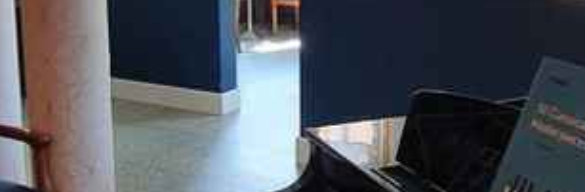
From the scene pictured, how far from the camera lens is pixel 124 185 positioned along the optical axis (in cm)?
442

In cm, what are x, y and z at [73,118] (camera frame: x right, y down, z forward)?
(-69, 7, 287)

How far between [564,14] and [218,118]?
107 inches

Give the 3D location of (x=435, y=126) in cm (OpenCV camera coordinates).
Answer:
(32, 7, 209)

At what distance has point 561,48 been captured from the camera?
3.56m

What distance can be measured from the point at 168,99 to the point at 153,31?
46cm

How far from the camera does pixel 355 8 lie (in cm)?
422

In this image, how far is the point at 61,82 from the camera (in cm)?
284

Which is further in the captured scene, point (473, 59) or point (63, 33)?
point (473, 59)

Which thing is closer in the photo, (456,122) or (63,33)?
(456,122)

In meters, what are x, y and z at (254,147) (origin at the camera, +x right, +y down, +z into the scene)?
(-0.21, 0.28, 5.08)

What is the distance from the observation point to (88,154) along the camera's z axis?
9.60ft

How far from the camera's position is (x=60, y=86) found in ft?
9.31

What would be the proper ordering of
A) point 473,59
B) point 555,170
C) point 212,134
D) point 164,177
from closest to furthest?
point 555,170, point 473,59, point 164,177, point 212,134

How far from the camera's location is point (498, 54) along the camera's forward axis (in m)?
3.76

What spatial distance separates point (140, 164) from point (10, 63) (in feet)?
5.47

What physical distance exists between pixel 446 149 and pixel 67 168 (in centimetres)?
138

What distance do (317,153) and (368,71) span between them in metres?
2.09

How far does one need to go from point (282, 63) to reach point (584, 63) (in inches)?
176

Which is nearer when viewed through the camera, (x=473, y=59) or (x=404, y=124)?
(x=404, y=124)

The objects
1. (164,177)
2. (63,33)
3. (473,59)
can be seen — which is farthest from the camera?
(164,177)

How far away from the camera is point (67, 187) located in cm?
293

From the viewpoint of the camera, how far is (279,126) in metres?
5.55
